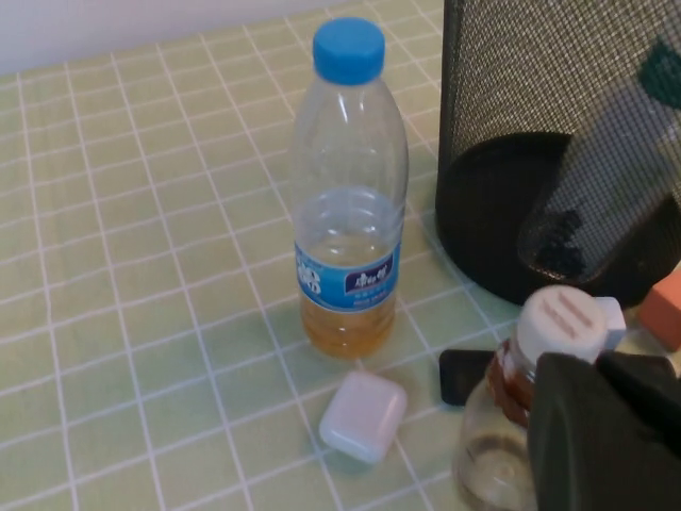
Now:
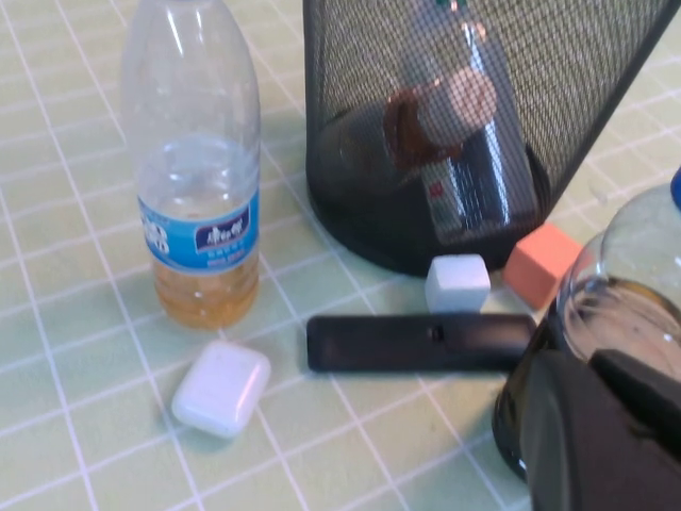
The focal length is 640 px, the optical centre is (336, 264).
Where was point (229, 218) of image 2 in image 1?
[376, 265]
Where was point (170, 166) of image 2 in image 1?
[327, 220]
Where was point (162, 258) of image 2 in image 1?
[313, 297]
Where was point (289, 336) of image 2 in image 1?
[423, 369]
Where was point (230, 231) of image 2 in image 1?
[376, 276]
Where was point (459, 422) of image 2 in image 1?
hidden
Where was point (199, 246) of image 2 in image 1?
[348, 289]
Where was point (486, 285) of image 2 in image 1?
[622, 326]
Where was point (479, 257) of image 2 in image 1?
[614, 299]
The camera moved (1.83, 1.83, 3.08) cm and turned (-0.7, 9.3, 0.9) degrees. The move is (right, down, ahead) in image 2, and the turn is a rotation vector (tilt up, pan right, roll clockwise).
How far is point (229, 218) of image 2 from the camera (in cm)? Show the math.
In image 1: (376, 265)
Lens distortion: small
With the camera's turn undone = (376, 265) rotated by (0.7, -9.3, -0.9) degrees = (272, 257)
Shift in x = 272 - 229 = 43 px
Pixels from centre = 272 - 336 = -64 px
Depth = (focal length * move right - pixels from centre * move ahead) / shift = (640 * 1.83 - (-64) * 3.08) / 43 = (1171.2 - (-197.12)) / 43 = 1368.32 / 43 = 31.8 cm
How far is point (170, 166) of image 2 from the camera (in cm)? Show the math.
In image 1: (327, 220)
Lens distortion: small
With the camera's turn undone = (327, 220) rotated by (0.7, -9.3, -0.9) degrees = (221, 212)
Shift in x = 221 - 170 = 51 px
Pixels from centre = 221 - 336 = -115 px
Depth = (focal length * move right - pixels from centre * move ahead) / shift = (640 * 1.83 - (-115) * 3.08) / 51 = (1171.2 - (-354.2)) / 51 = 1525.4 / 51 = 29.9 cm
